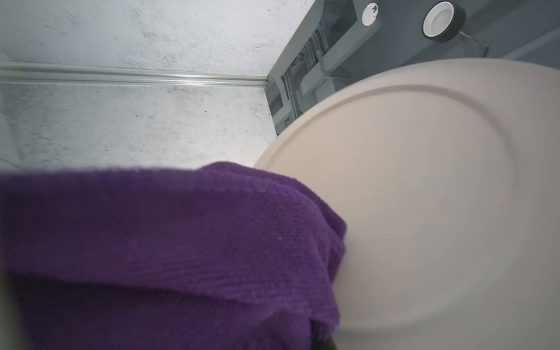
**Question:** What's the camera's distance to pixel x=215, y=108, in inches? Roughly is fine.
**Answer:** 27 inches

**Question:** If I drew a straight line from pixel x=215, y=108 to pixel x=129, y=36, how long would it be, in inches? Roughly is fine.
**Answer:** 10 inches

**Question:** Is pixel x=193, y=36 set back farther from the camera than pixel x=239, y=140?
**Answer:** no

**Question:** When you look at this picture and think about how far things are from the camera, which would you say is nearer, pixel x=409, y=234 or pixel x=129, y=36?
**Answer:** pixel x=409, y=234

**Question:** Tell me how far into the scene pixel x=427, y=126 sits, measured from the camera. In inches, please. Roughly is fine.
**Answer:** 4 inches

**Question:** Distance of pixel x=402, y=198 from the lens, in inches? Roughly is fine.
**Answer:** 3 inches

